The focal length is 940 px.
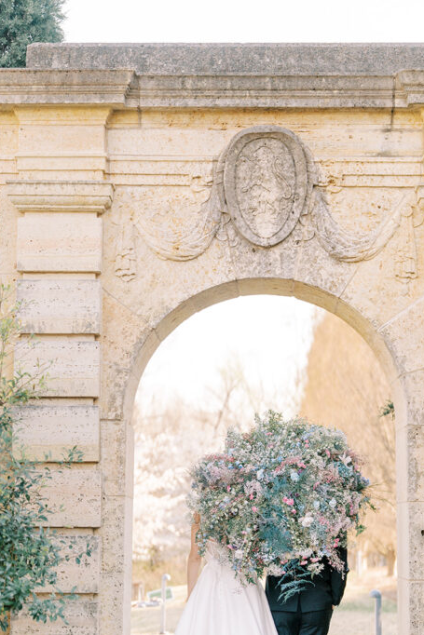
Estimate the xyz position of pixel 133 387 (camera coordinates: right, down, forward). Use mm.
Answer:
(-561, 505, 6698)

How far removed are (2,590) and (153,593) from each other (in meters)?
18.4

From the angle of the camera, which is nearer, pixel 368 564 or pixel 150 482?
pixel 150 482

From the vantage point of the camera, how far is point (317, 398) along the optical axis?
25.6 meters

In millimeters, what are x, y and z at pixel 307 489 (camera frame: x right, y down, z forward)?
(657, 1188, 6404)

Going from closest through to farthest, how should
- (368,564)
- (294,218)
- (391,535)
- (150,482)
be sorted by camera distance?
1. (294,218)
2. (391,535)
3. (150,482)
4. (368,564)

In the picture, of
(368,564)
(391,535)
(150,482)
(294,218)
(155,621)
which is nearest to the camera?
(294,218)

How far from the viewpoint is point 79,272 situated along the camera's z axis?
258 inches

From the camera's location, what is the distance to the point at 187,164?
6.73 m

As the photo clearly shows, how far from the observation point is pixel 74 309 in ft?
21.3

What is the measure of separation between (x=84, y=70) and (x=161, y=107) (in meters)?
0.59

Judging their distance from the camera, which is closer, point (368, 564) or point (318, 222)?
point (318, 222)

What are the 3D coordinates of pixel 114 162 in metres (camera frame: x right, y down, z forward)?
(-0.70, -1.11, 6.75)

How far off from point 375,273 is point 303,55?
1.63 m

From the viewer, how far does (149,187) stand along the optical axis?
6.74 m

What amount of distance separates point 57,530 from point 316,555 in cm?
179

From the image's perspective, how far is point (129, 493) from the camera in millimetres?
6610

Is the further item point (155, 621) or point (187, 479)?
point (187, 479)

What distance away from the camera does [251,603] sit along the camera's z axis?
20.3ft

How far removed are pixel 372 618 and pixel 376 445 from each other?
385 cm

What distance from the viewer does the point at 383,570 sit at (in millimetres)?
34970

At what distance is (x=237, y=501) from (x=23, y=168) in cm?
276

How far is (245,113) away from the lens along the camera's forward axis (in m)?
6.76
